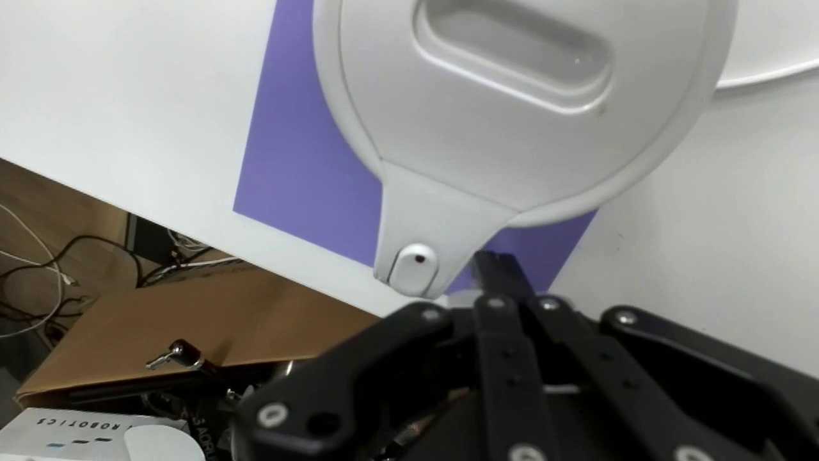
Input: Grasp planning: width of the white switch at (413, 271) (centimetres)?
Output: It's about 1.7cm across.
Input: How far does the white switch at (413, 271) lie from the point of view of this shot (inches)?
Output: The depth is 7.3in.
